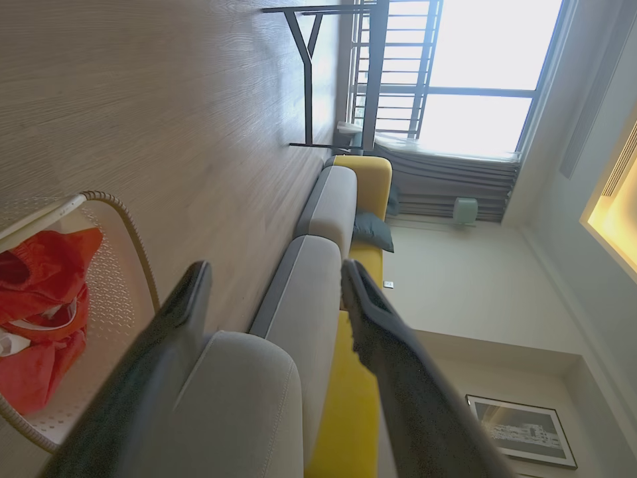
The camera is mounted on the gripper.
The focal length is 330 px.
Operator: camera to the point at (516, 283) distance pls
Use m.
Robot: 3.24 m.
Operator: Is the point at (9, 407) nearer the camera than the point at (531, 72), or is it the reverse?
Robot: The point at (9, 407).
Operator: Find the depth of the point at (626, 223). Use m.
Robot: 2.70 m.
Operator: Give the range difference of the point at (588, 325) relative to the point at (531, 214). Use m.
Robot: -1.09 m.
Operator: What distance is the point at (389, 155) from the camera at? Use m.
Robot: 3.87 m.
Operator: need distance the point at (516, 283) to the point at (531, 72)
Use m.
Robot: 2.14 m.
